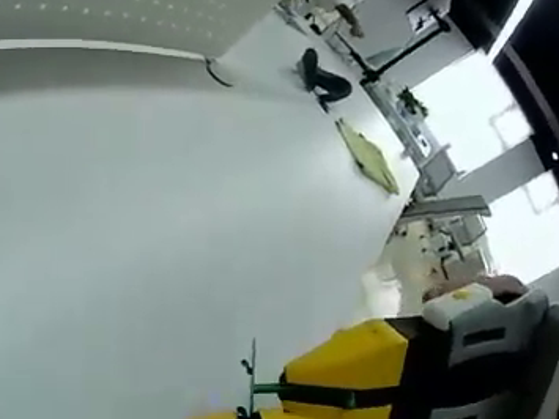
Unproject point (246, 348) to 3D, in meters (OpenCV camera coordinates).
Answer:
(-0.026, 0.116, 0.260)

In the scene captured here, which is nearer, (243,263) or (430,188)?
(243,263)

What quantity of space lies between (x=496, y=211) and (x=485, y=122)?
4.907 feet

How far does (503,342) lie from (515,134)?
19.966ft

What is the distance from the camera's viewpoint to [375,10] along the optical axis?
15.079 feet

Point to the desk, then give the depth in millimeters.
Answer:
(13,265), 152 millimeters

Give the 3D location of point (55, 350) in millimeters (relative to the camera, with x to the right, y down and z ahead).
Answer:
(-128, 78, 148)

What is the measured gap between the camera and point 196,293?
251 mm

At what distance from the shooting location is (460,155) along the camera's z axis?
5050 mm

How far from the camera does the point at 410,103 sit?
12.183 feet

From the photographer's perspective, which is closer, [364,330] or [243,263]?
[364,330]

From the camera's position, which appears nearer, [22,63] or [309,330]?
[22,63]

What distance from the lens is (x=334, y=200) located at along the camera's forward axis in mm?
567

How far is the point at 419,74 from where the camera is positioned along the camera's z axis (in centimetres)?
485.5

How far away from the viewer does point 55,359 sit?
5.70 inches

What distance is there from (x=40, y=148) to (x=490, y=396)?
1.080ft

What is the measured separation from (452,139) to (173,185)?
5.755 metres

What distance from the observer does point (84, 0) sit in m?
0.239
